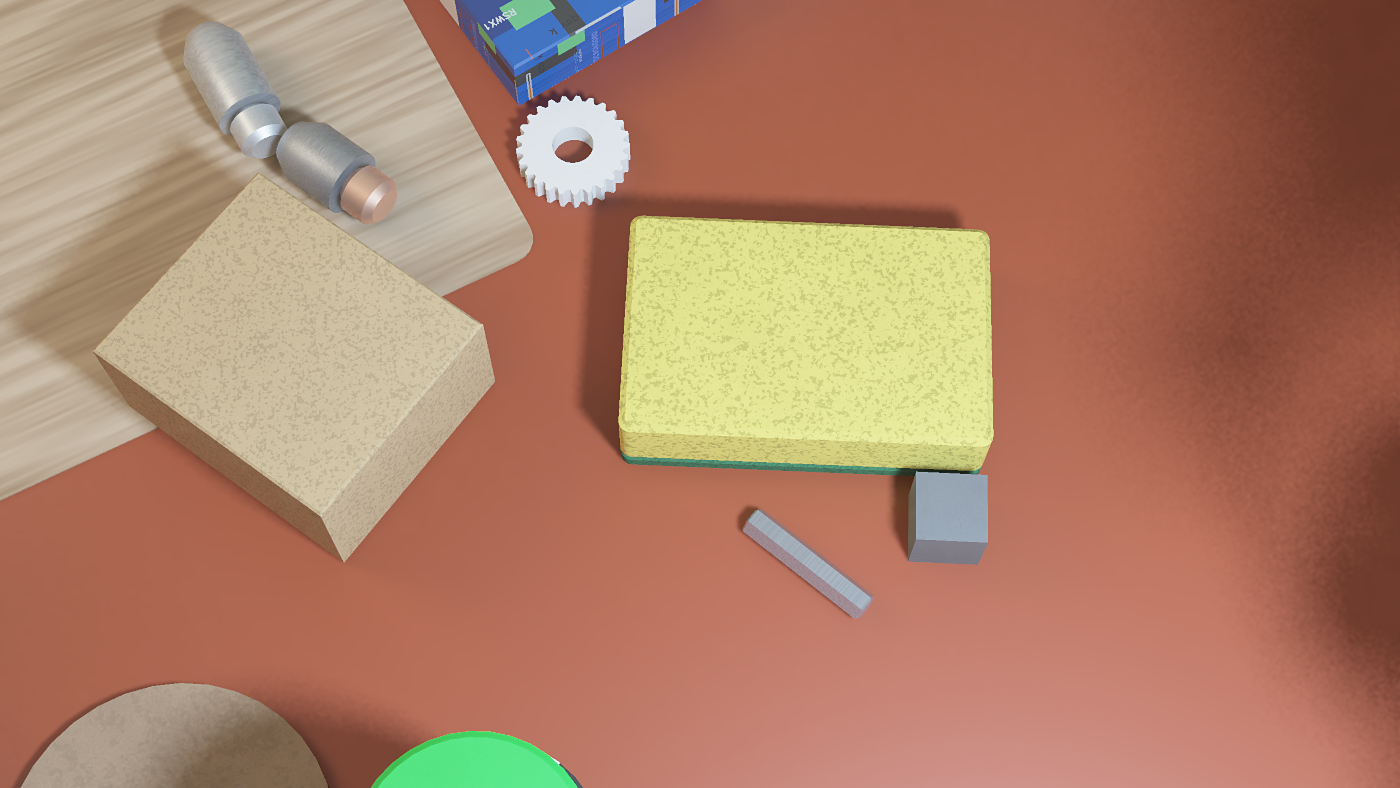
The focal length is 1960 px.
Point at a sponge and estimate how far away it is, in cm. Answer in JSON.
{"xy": [806, 347], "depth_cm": 60.6}
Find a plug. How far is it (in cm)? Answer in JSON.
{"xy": [335, 171], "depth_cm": 63.7}
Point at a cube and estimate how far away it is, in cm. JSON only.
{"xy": [947, 518], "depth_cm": 59.5}
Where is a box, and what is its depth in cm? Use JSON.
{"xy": [299, 364], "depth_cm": 58.6}
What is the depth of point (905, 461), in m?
0.61
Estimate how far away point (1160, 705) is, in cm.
59.6
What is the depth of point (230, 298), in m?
0.59
